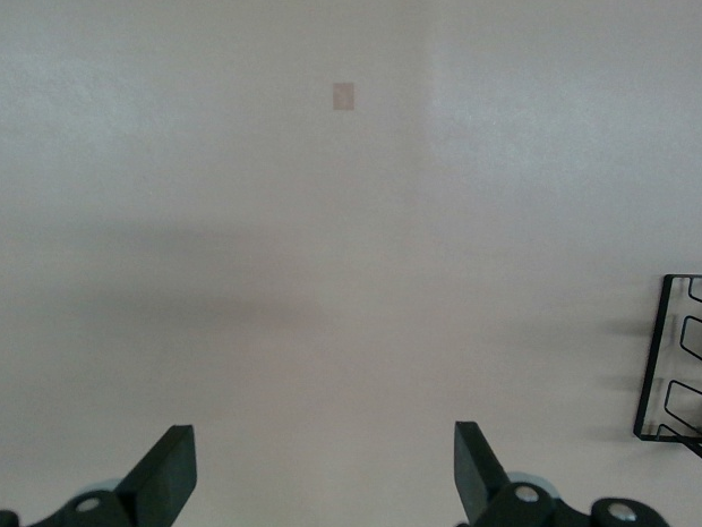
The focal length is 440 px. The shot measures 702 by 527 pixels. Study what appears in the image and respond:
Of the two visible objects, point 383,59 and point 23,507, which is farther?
point 23,507

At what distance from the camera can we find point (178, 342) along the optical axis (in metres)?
0.563

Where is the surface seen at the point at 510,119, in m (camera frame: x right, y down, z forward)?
(0.184, -0.166, 0.505)

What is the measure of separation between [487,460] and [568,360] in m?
0.514

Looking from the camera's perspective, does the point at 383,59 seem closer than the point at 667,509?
Yes

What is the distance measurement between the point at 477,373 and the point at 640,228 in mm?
268

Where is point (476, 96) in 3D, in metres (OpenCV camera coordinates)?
(0.143, -0.191, 0.500)

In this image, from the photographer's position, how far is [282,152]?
1.687ft

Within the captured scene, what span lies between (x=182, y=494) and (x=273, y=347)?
42.7cm

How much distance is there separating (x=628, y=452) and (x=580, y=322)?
0.207 meters

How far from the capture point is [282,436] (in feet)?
1.934

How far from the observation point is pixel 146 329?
56.0cm

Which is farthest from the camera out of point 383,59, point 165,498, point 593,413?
point 593,413

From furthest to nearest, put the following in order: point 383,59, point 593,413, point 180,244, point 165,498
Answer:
point 593,413 > point 180,244 > point 383,59 > point 165,498

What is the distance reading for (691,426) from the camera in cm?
57.7

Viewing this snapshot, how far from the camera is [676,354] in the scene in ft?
1.844

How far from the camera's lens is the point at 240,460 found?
59.8 cm

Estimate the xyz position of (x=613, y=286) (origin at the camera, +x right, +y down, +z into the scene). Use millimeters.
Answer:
(329, 28, 544)

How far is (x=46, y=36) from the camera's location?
19.29 inches

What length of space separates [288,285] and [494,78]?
1.120ft

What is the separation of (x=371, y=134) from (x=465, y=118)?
0.361ft

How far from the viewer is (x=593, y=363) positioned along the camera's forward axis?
0.565 metres

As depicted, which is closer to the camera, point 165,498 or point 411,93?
point 165,498
